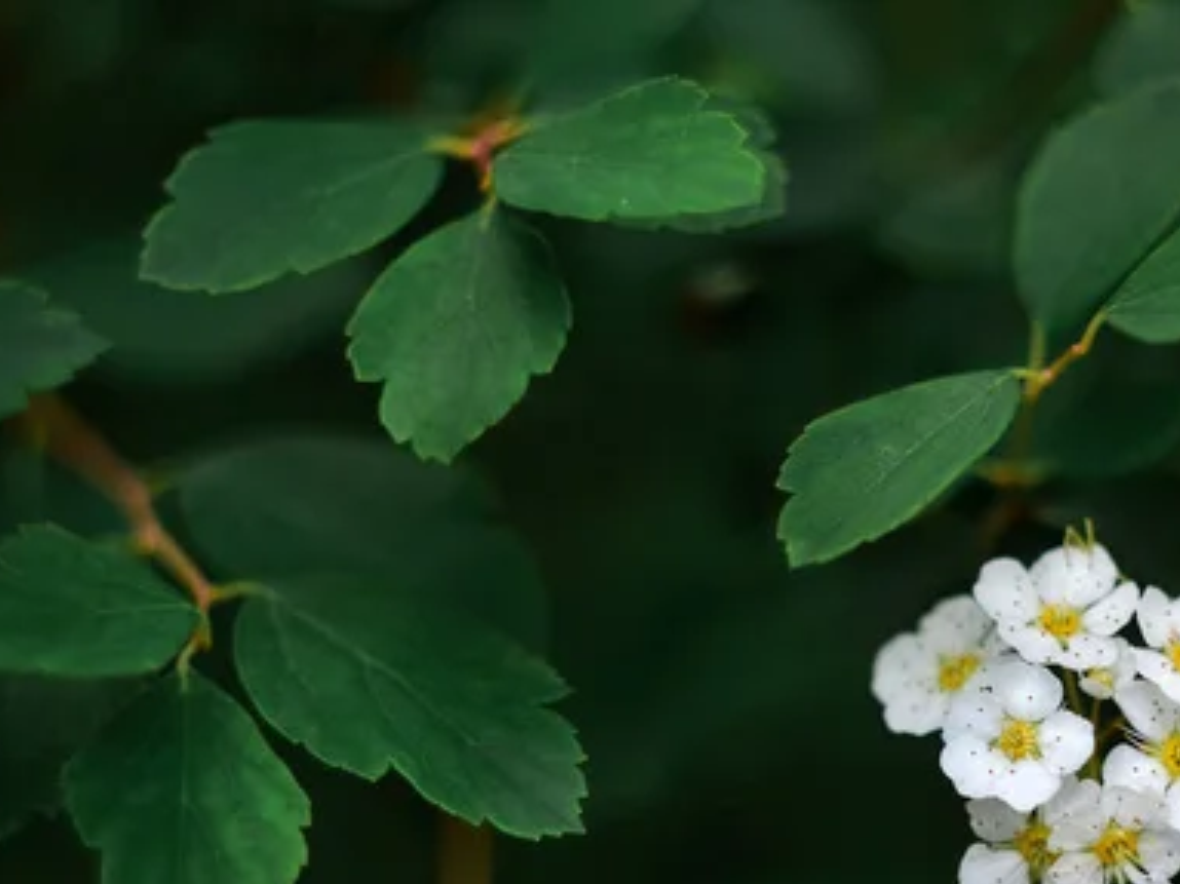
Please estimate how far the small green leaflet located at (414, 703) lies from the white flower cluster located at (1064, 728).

around 3.7 cm

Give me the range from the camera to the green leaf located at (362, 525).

around 21.2 cm

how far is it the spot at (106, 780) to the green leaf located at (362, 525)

around 3.5 cm

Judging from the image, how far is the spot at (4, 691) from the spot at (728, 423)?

around 7.0 cm

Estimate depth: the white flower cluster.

around 18.4 cm

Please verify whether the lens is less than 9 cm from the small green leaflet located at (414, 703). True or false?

false

